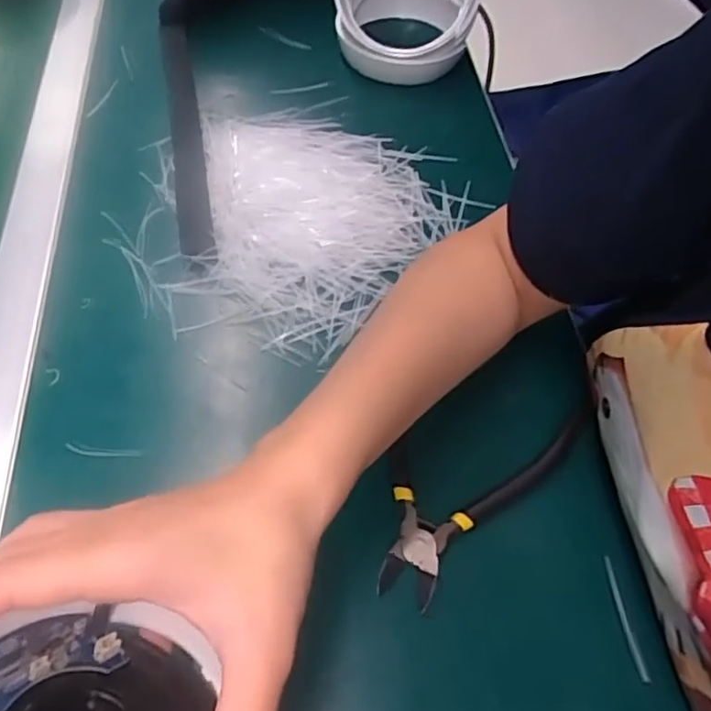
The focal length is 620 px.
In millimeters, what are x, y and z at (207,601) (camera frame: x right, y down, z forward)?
(-48, 79, 203)

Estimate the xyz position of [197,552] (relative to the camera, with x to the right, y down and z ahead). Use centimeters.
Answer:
(-5.3, 6.5, 20.8)

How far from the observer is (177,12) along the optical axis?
1.744ft

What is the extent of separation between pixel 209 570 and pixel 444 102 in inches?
17.96

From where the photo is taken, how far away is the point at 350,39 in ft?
1.704

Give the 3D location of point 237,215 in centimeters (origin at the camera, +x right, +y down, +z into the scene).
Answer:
(-8.5, -10.1, 43.2)

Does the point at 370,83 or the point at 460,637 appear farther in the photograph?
the point at 370,83

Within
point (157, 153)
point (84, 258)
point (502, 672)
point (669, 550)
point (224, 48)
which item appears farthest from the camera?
point (224, 48)

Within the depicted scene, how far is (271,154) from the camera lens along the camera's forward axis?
46.7cm

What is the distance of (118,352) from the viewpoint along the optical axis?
15.14 inches

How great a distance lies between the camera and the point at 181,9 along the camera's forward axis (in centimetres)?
53.2

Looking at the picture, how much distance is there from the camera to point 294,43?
1.800 feet

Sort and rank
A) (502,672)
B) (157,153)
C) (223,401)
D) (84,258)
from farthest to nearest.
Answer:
(157,153) > (84,258) > (223,401) > (502,672)

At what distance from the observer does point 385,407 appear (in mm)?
283

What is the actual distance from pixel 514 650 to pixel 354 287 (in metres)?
0.225

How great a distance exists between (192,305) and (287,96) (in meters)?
0.229

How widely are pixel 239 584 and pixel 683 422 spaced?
7.11 inches

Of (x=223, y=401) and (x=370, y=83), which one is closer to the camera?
(x=223, y=401)

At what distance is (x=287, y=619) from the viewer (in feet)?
0.690

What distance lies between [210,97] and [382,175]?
0.567 ft

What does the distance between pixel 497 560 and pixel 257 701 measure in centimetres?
17.6

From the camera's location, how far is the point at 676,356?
253 mm

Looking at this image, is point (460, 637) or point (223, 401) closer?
point (460, 637)
